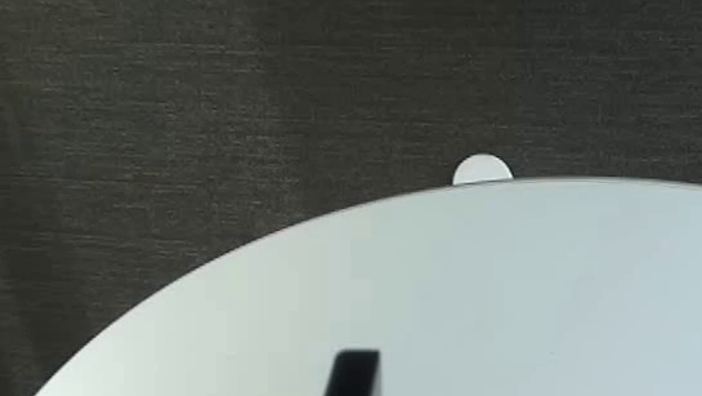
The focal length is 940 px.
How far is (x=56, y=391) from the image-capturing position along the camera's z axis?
2.014ft

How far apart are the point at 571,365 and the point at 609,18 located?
0.78 metres

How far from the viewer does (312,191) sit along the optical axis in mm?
1347

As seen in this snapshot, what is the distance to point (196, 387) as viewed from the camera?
1.889 ft

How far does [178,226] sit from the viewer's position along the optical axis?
142.1 cm

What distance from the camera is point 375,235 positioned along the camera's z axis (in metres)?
0.54

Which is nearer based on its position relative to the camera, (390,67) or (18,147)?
(390,67)

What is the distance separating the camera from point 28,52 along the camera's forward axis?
4.780ft

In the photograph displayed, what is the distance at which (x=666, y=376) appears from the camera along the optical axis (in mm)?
502

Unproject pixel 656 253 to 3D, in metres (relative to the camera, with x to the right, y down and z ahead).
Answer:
(0.167, 0.030, 0.502)

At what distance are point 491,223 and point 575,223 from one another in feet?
0.15

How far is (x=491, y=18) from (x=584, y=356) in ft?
2.60

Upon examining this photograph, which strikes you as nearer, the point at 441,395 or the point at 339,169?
the point at 441,395

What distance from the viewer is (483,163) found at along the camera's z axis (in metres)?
1.26

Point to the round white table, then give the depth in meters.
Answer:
(609,236), 0.508 meters

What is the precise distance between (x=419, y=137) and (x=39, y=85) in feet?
1.90

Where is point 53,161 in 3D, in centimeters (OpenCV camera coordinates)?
(-43.8, -5.1, 147.1)

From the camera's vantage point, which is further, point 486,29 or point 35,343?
point 35,343
